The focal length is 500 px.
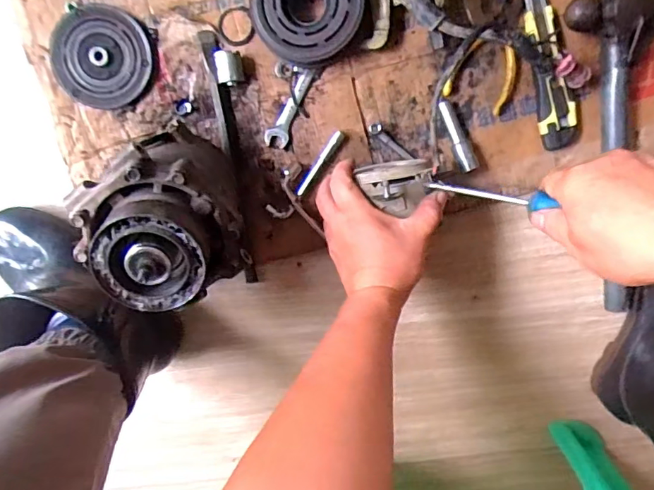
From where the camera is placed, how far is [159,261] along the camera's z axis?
0.402 metres

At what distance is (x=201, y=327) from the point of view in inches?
23.46

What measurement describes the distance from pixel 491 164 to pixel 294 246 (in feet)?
0.787

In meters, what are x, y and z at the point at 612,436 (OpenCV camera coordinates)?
(0.338, 0.226, 0.591)

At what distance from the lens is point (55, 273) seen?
1.848 feet

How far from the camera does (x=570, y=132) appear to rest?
1.750ft

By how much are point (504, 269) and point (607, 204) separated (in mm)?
292

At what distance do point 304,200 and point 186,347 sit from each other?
0.734 ft

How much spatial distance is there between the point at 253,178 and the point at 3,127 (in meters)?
0.364

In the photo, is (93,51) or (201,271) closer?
(201,271)

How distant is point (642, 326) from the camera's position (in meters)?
0.523

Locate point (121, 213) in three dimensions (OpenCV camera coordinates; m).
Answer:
(-0.161, -0.024, 0.395)

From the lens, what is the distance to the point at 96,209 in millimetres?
425

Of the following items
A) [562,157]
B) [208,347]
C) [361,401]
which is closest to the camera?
[361,401]

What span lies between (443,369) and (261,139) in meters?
0.341

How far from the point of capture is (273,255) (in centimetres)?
58.8

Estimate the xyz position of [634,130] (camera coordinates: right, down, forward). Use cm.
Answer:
(33.0, -12.3, 53.8)

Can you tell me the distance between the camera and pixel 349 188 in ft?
1.511

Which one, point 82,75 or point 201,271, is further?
point 82,75

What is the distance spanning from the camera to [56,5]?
0.566 metres

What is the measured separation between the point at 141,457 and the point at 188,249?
38.0 centimetres

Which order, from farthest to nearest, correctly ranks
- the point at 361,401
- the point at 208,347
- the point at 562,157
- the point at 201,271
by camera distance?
1. the point at 208,347
2. the point at 562,157
3. the point at 201,271
4. the point at 361,401
